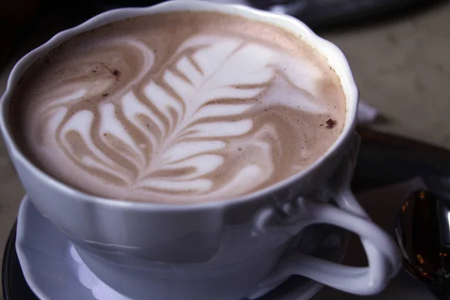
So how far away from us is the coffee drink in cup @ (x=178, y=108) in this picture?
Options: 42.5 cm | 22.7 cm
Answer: 22.7 cm
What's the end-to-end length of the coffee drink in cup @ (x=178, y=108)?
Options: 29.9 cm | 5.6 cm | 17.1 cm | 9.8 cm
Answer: 9.8 cm
